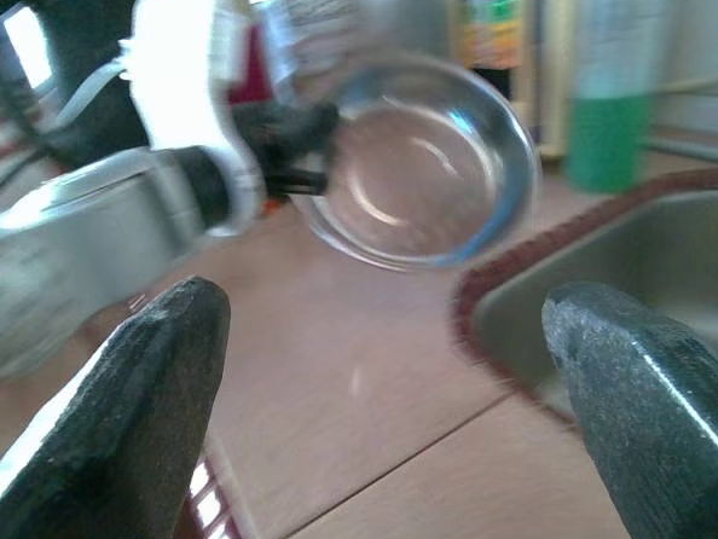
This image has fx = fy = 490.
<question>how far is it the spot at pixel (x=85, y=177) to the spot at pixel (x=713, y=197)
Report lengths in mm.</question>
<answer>472mm</answer>
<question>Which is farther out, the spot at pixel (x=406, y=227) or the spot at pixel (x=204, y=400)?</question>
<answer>The spot at pixel (x=406, y=227)</answer>
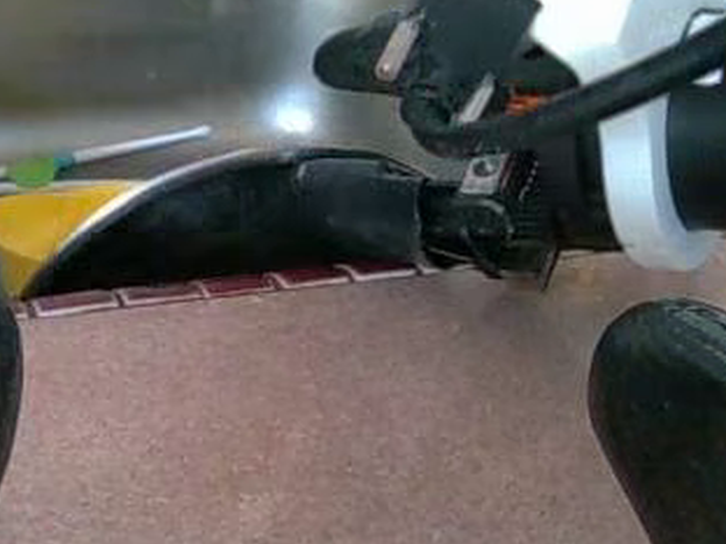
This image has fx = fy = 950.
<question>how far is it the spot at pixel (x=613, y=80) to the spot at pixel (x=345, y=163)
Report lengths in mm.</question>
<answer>98mm</answer>
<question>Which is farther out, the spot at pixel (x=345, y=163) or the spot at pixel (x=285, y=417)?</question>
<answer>The spot at pixel (x=345, y=163)</answer>
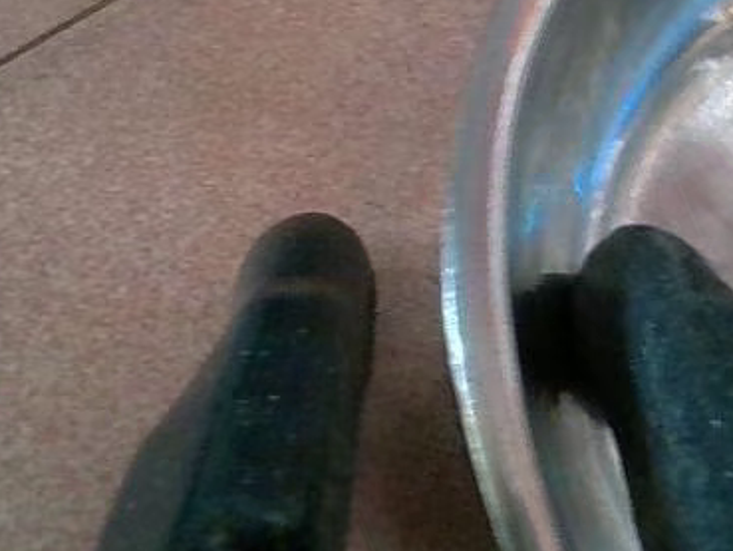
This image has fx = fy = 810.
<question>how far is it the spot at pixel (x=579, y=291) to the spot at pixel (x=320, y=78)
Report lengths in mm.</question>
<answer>64mm</answer>
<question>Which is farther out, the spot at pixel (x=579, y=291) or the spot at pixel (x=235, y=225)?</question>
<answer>The spot at pixel (x=235, y=225)</answer>
